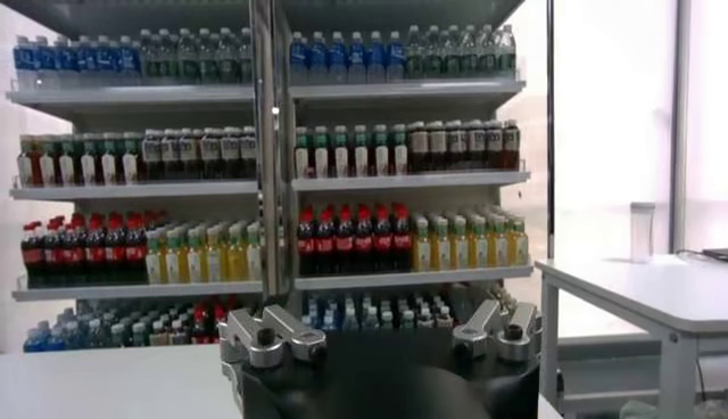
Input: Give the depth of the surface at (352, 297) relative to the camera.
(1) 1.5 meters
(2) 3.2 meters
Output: 1
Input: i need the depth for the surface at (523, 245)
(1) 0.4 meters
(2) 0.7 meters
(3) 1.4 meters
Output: 3
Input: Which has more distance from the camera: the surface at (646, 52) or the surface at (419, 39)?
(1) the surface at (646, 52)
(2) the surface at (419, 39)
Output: 1
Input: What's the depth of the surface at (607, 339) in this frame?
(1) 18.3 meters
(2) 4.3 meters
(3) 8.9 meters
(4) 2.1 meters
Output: 4
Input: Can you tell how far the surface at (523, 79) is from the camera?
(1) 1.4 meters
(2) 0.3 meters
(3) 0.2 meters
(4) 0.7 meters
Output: 1
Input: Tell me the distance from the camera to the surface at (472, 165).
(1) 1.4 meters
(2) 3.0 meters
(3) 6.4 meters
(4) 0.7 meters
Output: 1
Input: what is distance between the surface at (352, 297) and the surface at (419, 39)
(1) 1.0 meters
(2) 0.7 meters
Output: 1
